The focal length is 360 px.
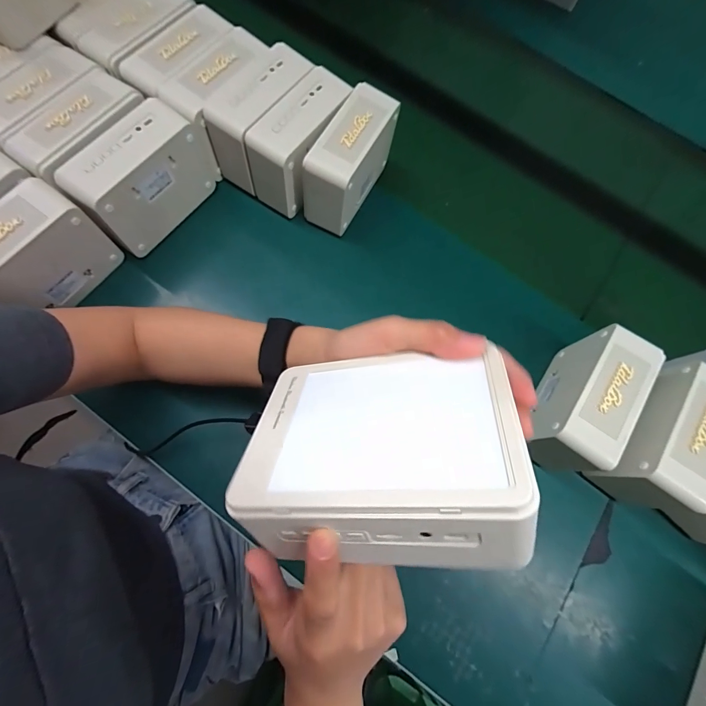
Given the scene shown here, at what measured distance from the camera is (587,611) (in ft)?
1.216

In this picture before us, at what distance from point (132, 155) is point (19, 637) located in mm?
388

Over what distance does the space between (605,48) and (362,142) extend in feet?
1.837

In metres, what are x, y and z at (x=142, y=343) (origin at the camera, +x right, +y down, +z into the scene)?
(-0.189, -0.008, 0.322)

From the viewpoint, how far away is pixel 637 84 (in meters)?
0.616

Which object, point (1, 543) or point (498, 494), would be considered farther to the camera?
point (1, 543)

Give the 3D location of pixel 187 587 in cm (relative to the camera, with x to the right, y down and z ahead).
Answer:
(-17.6, 24.9, 38.0)

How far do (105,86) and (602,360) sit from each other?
58.0 centimetres

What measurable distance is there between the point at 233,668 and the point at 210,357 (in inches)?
16.38

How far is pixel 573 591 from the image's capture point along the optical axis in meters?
0.375

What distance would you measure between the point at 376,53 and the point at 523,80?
0.257 meters

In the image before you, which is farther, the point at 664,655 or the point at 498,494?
the point at 664,655

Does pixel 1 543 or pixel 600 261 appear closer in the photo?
pixel 1 543

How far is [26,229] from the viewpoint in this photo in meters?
0.329

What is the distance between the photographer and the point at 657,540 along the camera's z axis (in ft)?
1.305

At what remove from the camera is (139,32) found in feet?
1.313

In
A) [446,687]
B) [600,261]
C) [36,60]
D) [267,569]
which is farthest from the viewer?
[600,261]

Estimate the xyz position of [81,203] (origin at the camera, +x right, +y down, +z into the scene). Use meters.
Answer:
(-0.261, -0.144, 0.344)

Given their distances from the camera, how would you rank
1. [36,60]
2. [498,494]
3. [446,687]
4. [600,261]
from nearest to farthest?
1. [498,494]
2. [446,687]
3. [36,60]
4. [600,261]

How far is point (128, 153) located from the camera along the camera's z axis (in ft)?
1.172

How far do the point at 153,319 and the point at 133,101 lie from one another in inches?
9.72

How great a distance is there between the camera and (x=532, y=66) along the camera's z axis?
608mm

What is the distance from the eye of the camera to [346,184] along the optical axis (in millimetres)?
382
